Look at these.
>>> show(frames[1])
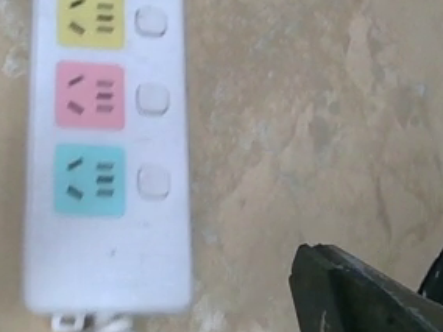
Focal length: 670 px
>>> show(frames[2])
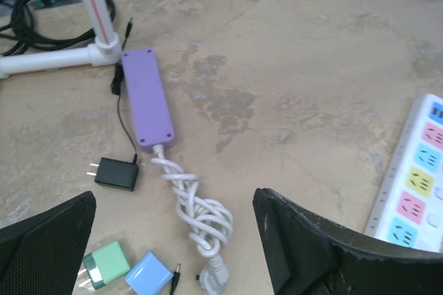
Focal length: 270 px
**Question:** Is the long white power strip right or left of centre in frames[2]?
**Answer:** Right.

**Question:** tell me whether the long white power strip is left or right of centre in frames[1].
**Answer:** Left.

